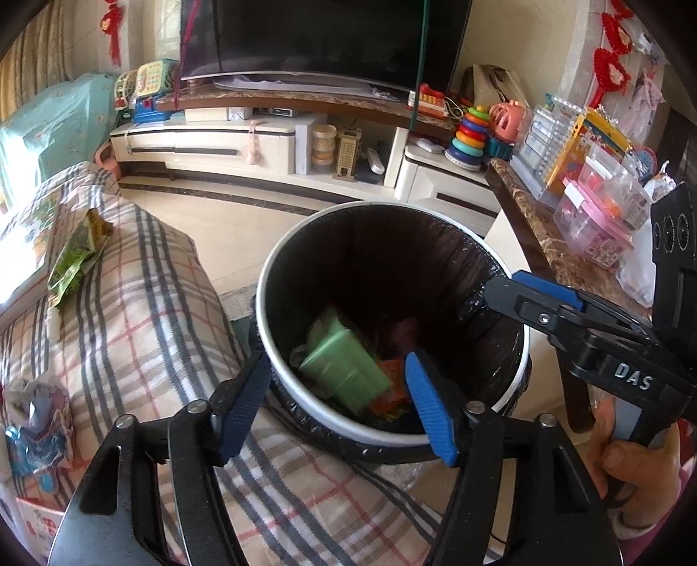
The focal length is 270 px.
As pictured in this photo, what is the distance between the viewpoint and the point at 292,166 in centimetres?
98.8

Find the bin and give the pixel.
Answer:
[278, 348]

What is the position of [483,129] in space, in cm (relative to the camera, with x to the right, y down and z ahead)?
(50.5, -53.5, 70.2)

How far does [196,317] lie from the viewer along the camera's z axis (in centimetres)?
18.2

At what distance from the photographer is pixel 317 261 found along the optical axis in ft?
0.78

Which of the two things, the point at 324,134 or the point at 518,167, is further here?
the point at 324,134

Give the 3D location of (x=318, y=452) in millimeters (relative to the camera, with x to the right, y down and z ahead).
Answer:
(-10, 99, 138)

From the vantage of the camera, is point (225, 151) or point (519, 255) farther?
point (225, 151)

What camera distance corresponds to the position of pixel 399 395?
0.805 feet

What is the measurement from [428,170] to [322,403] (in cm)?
92.1

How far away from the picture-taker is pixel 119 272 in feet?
0.60

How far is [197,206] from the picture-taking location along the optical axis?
1.02 m

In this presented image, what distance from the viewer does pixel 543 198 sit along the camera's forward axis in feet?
1.43

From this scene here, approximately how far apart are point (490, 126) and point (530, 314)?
95.2 centimetres

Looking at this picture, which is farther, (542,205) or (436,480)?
(542,205)

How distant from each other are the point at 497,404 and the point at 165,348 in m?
0.21

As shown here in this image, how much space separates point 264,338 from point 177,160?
1299mm

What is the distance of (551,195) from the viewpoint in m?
0.42
